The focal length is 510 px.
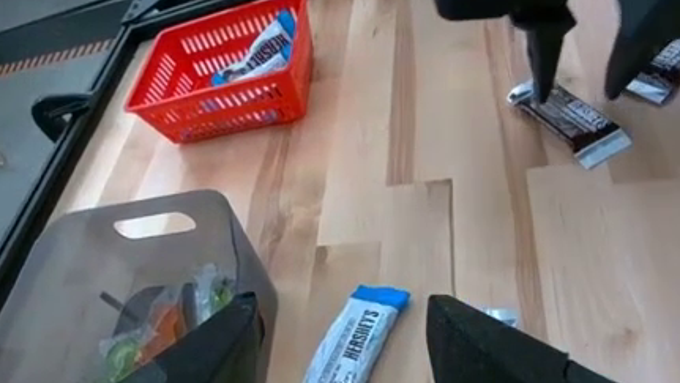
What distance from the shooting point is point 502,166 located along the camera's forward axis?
330 mm

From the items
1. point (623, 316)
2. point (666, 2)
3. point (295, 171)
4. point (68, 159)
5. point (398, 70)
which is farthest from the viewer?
point (68, 159)

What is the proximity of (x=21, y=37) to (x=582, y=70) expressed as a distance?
12.494 feet

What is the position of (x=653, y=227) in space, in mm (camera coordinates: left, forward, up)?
(-161, 275, -19)

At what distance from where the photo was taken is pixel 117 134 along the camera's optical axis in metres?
0.499

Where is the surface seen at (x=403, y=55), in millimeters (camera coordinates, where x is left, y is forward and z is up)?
(-50, 432, 110)

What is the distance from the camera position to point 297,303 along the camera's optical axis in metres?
0.310

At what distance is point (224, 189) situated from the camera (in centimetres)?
39.8

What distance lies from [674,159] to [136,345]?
1.085 ft

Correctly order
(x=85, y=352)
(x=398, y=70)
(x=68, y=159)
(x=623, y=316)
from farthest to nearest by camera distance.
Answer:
(x=68, y=159)
(x=398, y=70)
(x=85, y=352)
(x=623, y=316)

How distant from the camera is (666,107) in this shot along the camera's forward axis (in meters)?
0.320

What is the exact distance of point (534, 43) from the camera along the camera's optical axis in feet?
0.971

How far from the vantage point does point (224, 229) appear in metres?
0.289

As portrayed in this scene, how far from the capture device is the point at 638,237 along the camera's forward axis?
0.274 meters

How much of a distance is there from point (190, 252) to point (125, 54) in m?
0.364

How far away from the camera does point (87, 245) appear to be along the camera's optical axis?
12.37 inches

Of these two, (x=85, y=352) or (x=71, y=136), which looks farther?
(x=71, y=136)

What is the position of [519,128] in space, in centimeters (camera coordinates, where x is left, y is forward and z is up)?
(-11.5, 34.5, 4.0)

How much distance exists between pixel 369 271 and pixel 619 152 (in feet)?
0.525

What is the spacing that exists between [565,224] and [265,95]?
231 millimetres

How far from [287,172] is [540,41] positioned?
0.188 metres

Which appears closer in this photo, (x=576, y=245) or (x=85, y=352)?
(x=576, y=245)

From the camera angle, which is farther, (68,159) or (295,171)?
(68,159)
